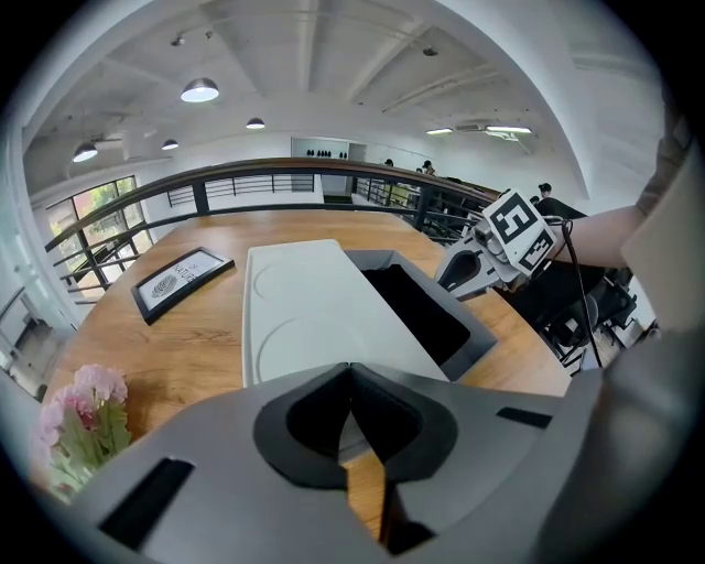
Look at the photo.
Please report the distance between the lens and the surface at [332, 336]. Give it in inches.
~5 inches
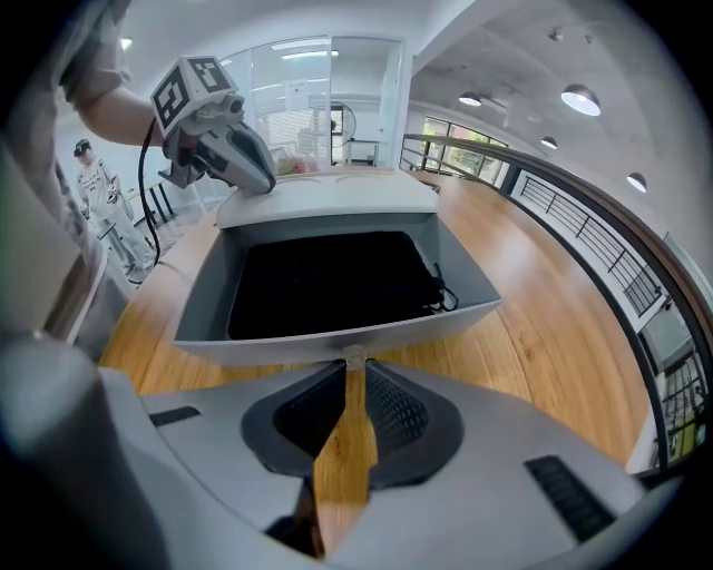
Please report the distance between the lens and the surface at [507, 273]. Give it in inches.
~8 inches
